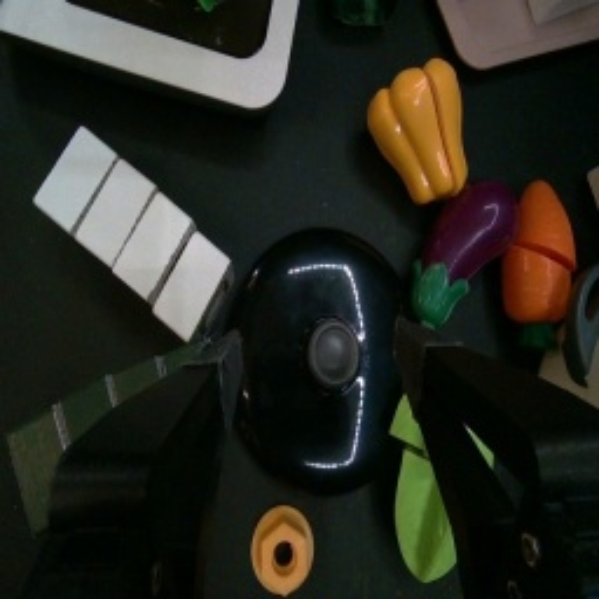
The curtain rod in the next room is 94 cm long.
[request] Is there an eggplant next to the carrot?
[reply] Yes, there is.
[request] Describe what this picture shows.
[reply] A gripper reaches toward a glossy black lid with a round knob on a dark surface, surrounded by toy vegetables, a row of white blocks and an orange piece with a hole in it.
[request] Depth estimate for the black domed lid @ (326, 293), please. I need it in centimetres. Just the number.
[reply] 22.1
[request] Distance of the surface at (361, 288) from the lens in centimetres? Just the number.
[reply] 22.5
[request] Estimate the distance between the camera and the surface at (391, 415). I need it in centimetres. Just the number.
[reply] 21.5
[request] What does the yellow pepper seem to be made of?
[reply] It seems to be made of shiny plastic.
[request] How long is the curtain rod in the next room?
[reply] The curtain rod in the next room is 94 cm long.
